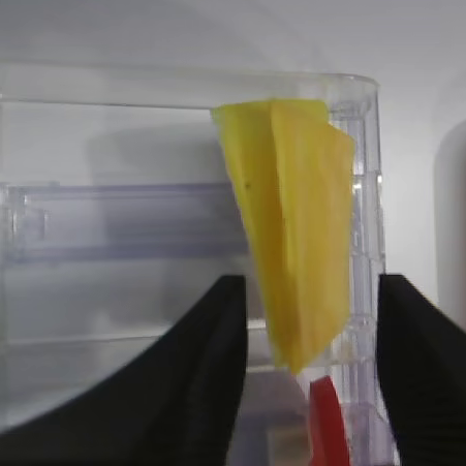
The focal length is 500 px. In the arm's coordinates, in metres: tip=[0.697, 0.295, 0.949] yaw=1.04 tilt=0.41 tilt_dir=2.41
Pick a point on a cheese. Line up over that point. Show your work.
Cheese: pixel (288, 223)
Going straight down, the gripper lands at: (301, 286)
Offset right in the picture ≈ -0.004 m
Offset up in the picture ≈ 0.020 m
Picture right, in the arm's axes = (cos(yaw), sin(yaw)) = (cos(1.04), sin(1.04)) = (0.506, 0.862)
Picture up, in the arm's axes = (-sin(yaw), cos(yaw)) = (-0.862, 0.506)
Move = offset right × picture right + offset up × picture up = -0.004 × (0.506, 0.862) + 0.020 × (-0.862, 0.506) = (-0.019, 0.007) m
New position = tip + move = (0.697, 0.295) + (-0.019, 0.007) = (0.678, 0.302) m
Distance to move = √((-0.019)² + 0.007²) = 0.02025 m
Lined up before the move (within 0.02 m)? 0.02025 ≥ 0.02, so no
